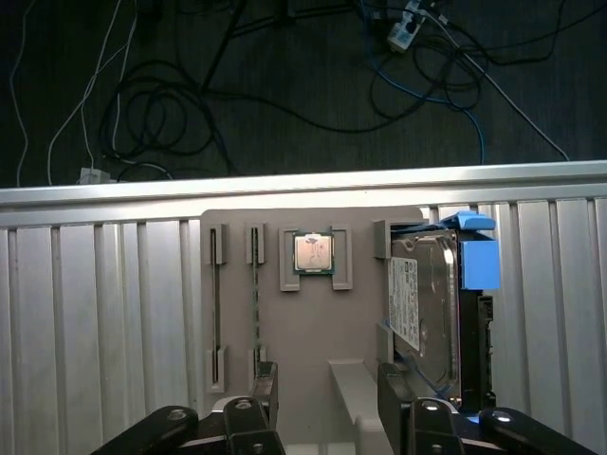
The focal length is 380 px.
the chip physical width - 3.6 cm
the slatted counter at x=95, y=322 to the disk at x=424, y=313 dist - 29.1 cm
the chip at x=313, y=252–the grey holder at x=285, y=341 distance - 8.6 cm
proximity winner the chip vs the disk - the disk
